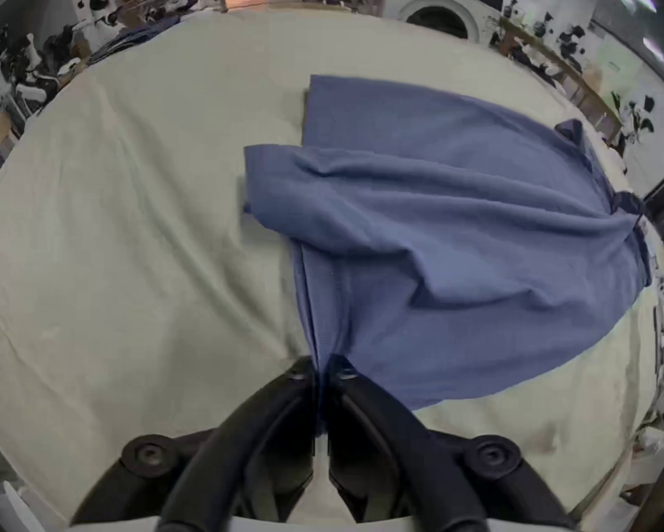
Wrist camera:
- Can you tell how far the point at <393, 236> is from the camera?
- 14.8 cm
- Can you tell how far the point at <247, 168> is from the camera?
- 13.6 cm
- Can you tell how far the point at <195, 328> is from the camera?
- 11.4 cm
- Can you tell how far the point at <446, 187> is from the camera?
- 16.7 cm
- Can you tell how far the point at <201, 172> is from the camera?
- 14.9 cm
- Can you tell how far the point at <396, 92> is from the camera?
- 19.7 cm
